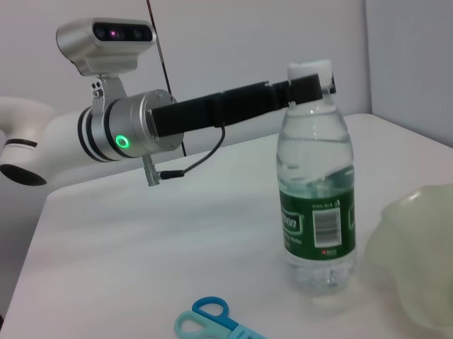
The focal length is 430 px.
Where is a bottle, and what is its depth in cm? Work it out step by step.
Pixel: (318, 211)
Edges: (277, 179), (353, 175)
Apparent span = √((353 − 277)² + (179 − 175)²) = 76 px
Physical span ≈ 5.7 cm
Depth = focal length × physical span / apparent span = 430 × 5.7 / 76 = 32.2 cm
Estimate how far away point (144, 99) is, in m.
0.34
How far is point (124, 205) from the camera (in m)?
0.63
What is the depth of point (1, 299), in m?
0.78
